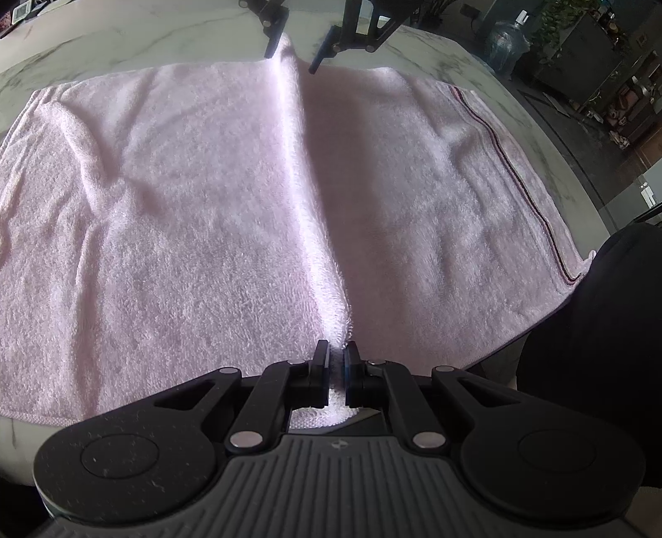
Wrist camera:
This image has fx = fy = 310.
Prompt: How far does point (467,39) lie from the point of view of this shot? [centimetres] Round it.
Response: 156 cm

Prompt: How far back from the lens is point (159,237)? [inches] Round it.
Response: 6 in

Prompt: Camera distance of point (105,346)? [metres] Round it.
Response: 0.13 m

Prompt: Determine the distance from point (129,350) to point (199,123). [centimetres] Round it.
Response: 17 cm

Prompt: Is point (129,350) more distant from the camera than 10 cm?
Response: yes

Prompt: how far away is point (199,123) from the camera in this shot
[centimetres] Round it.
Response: 21 cm

